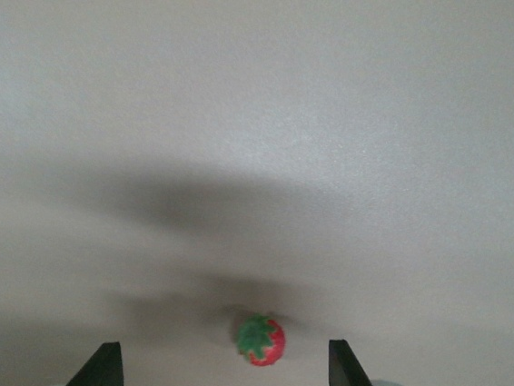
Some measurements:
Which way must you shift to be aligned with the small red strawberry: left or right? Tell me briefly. My answer: right.
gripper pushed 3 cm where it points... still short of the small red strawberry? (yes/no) yes
